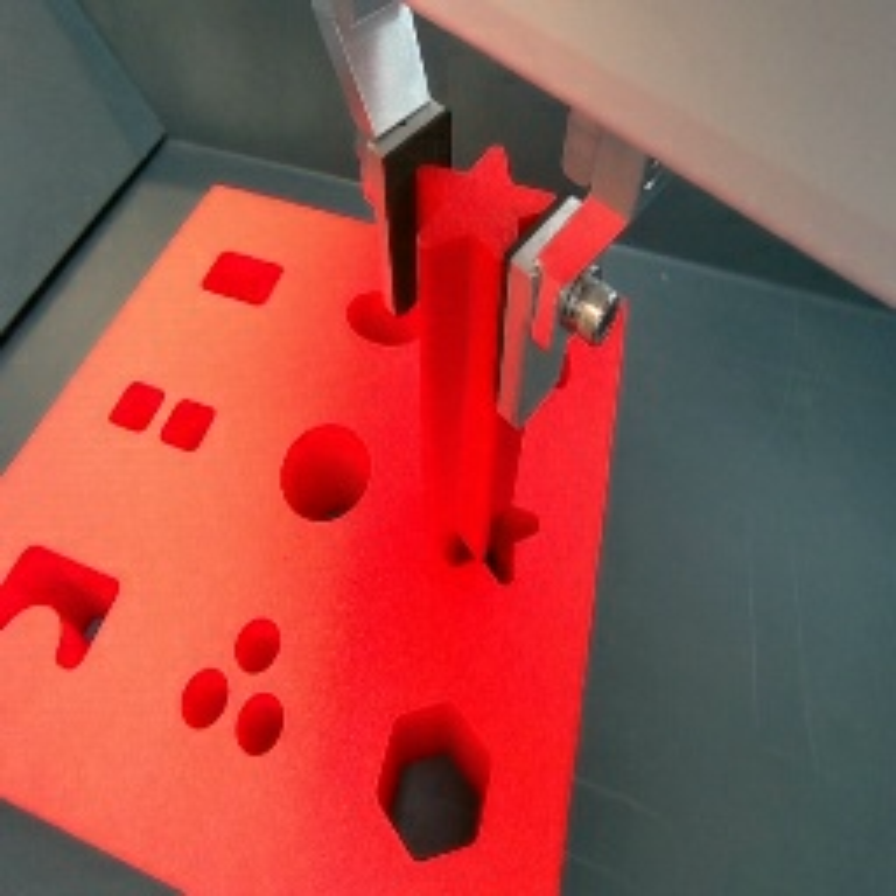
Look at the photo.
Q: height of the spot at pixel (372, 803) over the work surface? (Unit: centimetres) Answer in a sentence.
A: It's 4.9 cm up.
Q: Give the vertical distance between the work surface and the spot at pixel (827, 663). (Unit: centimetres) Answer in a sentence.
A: Its height is 0.0 cm.
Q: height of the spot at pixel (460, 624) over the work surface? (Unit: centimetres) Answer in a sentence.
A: It's 4.9 cm up.
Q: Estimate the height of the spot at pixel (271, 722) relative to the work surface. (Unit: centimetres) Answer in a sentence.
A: It's 3.7 cm up.
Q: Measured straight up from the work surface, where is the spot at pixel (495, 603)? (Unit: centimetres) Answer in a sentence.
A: It's 4.9 cm up.
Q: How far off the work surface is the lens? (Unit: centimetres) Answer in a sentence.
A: It's 22.8 cm up.
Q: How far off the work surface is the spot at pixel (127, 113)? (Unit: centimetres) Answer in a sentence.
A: Its height is 1.8 cm.
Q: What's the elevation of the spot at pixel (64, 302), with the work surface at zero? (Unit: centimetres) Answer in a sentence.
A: It's 0.0 cm up.
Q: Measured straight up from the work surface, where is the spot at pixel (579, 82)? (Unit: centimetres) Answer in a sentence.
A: Its height is 19.2 cm.
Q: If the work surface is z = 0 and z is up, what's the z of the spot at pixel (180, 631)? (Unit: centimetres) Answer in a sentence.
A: It's 4.9 cm up.
